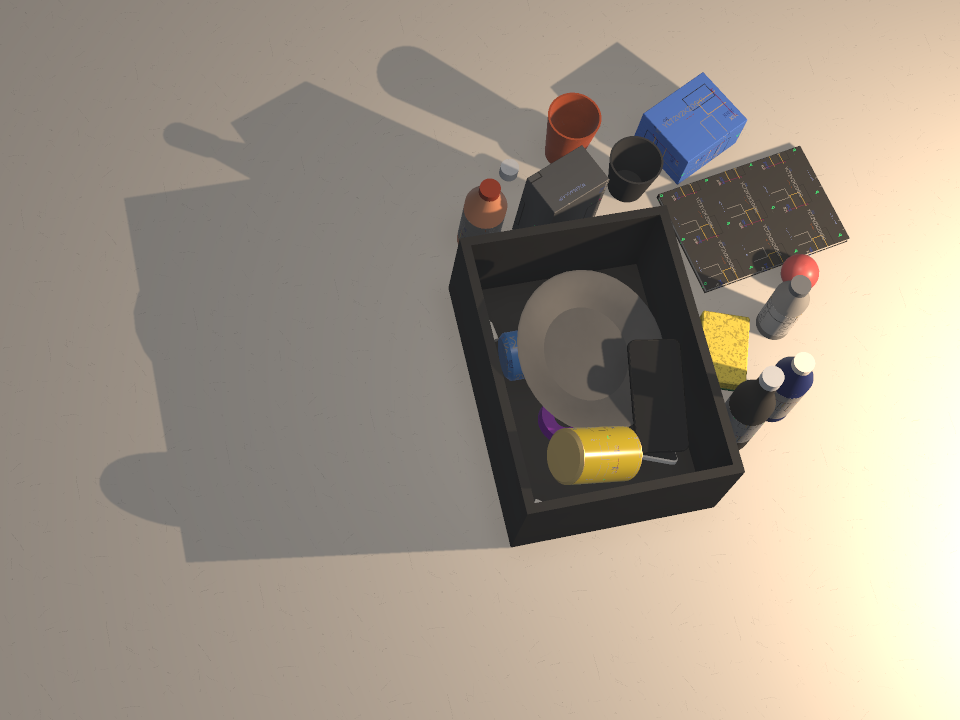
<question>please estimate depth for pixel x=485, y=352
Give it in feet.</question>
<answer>about 7.2 feet</answer>
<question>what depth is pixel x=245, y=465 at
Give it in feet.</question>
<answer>about 7.4 feet</answer>
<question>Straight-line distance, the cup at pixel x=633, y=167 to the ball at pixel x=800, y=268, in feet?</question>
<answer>about 1.0 feet</answer>
